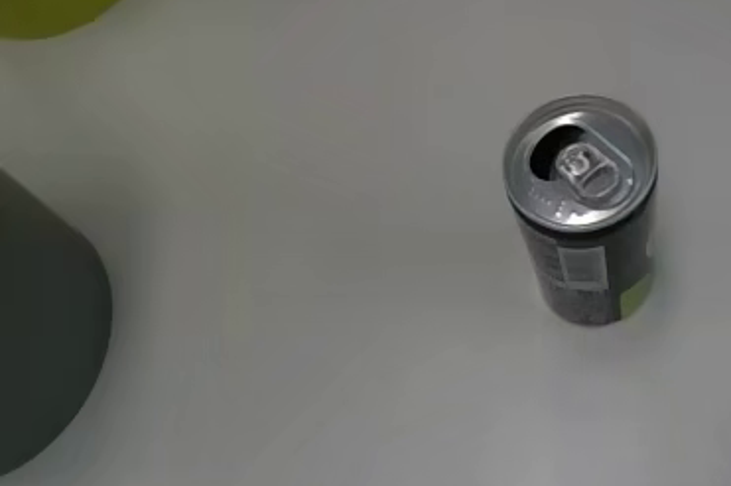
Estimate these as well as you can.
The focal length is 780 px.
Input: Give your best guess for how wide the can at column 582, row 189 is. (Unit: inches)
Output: About 2 inches.
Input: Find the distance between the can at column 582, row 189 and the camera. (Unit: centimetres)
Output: About 26 centimetres.
